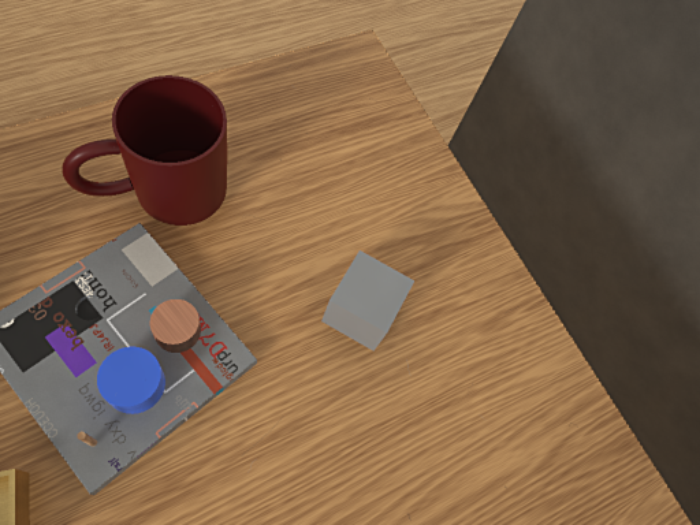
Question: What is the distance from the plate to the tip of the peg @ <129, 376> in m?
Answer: approximately 0.02m

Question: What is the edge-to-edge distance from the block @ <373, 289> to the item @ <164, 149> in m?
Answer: approximately 0.11m

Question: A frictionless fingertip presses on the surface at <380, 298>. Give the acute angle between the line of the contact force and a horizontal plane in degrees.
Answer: approximately 90 deg

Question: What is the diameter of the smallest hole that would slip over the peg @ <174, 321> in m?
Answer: approximately 0.03m

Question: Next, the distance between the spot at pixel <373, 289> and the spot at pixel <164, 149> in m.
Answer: approximately 0.20m

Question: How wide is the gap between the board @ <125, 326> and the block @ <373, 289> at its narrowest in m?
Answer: approximately 0.05m

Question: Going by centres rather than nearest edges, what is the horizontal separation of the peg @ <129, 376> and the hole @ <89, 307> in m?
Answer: approximately 0.06m

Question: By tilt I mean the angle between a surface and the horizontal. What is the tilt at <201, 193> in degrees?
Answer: approximately 89 deg

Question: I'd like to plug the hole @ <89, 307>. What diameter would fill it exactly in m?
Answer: approximately 0.02m

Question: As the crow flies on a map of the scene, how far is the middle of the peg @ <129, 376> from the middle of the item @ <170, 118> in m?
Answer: approximately 0.15m

